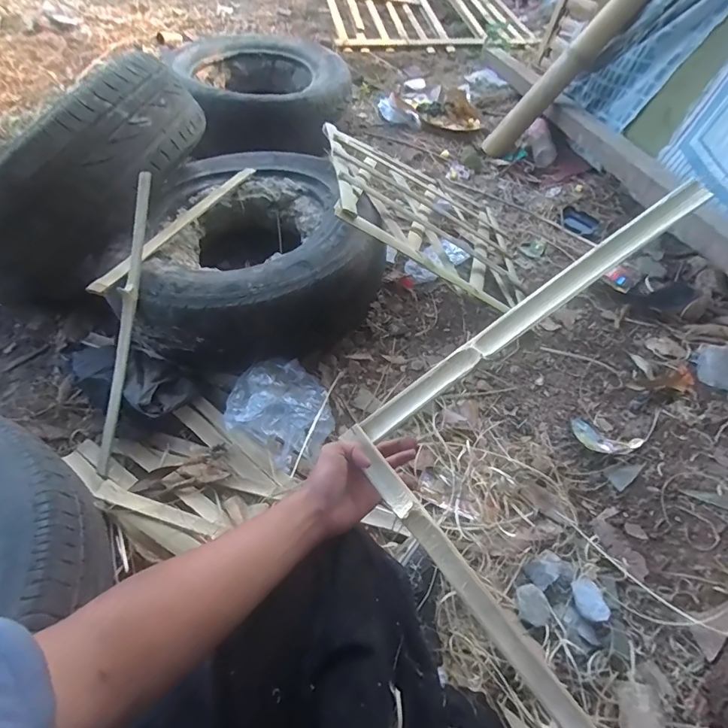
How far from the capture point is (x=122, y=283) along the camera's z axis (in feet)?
2.471

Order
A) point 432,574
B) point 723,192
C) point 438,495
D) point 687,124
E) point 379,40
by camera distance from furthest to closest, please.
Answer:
point 379,40
point 687,124
point 723,192
point 438,495
point 432,574

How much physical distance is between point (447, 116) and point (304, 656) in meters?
1.665

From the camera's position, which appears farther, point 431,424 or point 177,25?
point 177,25

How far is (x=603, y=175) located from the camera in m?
1.330

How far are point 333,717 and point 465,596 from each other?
0.529 feet

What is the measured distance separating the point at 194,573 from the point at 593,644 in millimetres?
523

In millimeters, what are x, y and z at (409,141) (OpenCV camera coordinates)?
(151, -738, 1475)

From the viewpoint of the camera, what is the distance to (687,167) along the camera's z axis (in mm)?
1065

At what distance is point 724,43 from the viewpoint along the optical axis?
104.5 centimetres

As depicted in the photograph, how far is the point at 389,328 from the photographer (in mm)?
949

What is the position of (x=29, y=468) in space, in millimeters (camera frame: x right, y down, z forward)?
(-413, 129, 549)

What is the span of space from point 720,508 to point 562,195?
3.009 feet

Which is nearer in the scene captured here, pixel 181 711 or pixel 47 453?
pixel 181 711

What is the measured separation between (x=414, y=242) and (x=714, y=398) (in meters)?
0.641

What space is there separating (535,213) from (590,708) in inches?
44.72

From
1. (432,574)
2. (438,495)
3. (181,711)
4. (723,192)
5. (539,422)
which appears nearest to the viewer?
(181,711)

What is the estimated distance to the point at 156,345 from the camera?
0.815 metres

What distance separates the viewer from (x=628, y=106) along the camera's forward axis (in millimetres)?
1266

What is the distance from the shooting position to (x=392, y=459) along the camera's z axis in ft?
1.752

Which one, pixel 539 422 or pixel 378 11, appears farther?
pixel 378 11

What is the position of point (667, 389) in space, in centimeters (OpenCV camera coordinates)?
(56.3, 4.8, 82.5)

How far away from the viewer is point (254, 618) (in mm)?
433
